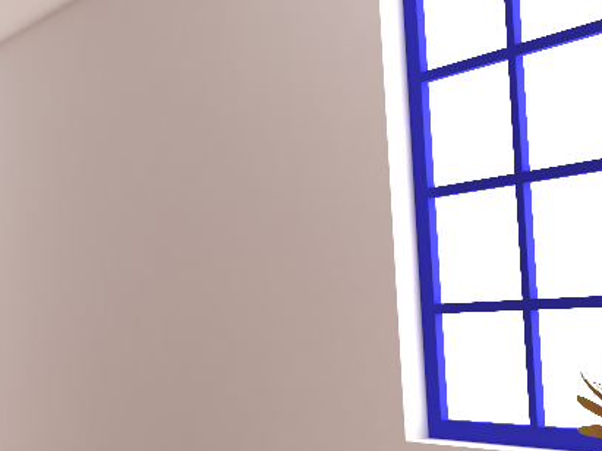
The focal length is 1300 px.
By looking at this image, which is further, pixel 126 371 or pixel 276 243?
pixel 126 371

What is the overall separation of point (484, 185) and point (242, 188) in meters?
1.11

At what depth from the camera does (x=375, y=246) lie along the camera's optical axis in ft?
12.9

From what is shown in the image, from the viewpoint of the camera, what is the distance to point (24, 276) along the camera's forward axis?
20.3 ft

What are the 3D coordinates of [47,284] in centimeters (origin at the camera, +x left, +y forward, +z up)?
(118, 596, -27)

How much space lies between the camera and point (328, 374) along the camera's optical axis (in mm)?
4124

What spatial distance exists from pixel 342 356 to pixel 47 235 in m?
2.31

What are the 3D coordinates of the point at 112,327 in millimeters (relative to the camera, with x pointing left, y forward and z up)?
(791, 5403, -427)

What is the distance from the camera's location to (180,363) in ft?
16.1

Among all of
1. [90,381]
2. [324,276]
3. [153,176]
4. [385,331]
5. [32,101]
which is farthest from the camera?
[32,101]

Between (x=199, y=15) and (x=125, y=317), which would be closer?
(x=199, y=15)

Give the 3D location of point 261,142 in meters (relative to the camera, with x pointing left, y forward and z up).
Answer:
(0.14, 4.43, 0.28)

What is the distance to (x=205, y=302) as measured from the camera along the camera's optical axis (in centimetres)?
475

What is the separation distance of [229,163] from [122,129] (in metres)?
0.85

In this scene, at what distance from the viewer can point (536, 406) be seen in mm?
3512

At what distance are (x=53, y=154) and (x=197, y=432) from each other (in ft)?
5.54

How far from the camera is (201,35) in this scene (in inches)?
187

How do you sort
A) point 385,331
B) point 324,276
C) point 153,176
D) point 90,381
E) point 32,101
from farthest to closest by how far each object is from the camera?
point 32,101
point 90,381
point 153,176
point 324,276
point 385,331

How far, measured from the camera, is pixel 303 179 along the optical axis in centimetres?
422

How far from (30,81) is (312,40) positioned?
2310 millimetres

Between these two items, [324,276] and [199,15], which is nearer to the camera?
[324,276]

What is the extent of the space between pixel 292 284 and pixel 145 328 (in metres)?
1.06

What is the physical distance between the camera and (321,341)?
4155 mm
